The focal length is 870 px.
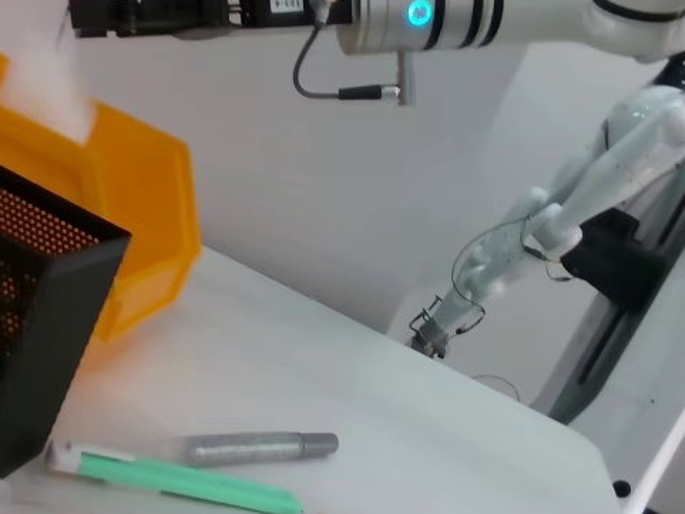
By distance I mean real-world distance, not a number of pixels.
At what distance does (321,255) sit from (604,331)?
4.408ft

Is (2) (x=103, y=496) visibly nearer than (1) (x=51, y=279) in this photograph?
No

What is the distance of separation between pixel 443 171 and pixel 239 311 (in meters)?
0.244

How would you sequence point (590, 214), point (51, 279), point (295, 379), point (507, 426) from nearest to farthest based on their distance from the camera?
1. point (51, 279)
2. point (295, 379)
3. point (507, 426)
4. point (590, 214)

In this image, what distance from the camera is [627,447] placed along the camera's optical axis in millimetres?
1963

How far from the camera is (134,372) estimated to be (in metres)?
0.493

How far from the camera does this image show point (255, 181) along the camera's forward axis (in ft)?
2.670

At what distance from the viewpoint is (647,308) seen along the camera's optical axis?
1.941 metres

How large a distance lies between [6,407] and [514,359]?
2368mm

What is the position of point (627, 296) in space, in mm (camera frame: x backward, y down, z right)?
(-1958, 89, 626)

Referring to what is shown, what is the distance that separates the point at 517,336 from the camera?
2.573 m

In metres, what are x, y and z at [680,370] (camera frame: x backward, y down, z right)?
(-1.913, 0.246, 0.723)

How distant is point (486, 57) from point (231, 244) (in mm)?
287

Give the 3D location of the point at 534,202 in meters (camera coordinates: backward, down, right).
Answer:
(-1.991, -0.122, 0.432)

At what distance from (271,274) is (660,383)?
4.466ft

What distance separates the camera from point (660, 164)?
1800 mm

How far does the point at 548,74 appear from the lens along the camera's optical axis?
94.62 inches

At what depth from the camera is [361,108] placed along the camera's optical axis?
2.597 feet

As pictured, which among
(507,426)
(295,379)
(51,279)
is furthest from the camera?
(507,426)

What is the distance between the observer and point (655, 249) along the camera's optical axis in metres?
1.945

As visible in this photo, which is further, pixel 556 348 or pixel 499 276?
pixel 556 348

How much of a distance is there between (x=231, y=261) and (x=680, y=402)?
4.702 ft

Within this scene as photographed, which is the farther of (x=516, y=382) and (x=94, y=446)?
(x=516, y=382)
